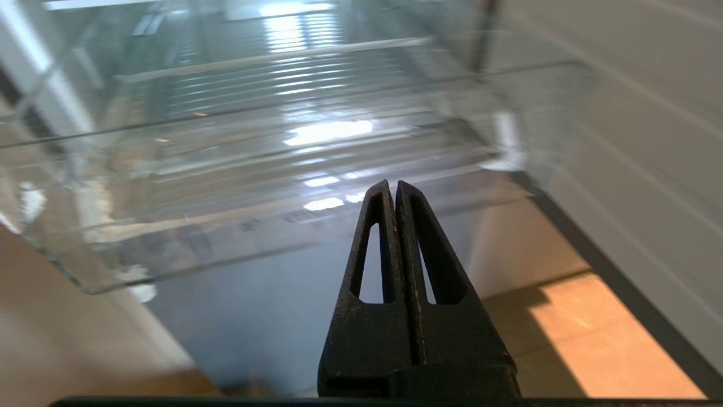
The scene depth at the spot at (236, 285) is 64.6 centimetres.
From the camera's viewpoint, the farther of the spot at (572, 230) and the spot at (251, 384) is the spot at (251, 384).
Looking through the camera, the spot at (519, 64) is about 42.1 centimetres away.
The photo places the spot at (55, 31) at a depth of 39.6 centimetres.
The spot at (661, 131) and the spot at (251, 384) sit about 99.3 centimetres from each other.
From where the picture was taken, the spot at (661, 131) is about 27.1 centimetres away.
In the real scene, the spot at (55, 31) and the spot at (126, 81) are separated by 8.6 centimetres, point to point.
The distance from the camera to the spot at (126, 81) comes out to 47.3 centimetres.
